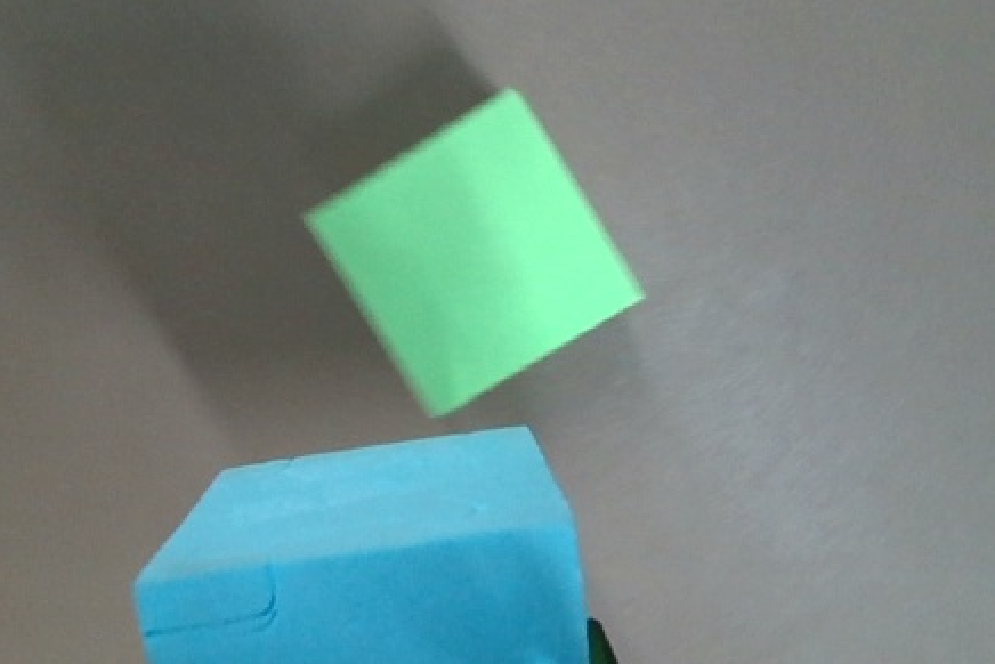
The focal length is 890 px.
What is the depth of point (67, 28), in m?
0.269
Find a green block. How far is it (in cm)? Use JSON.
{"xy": [473, 252], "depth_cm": 21.2}
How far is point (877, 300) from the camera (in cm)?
27.0
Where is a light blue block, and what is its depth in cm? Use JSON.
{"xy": [366, 612], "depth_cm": 11.5}
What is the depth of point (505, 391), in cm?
28.2
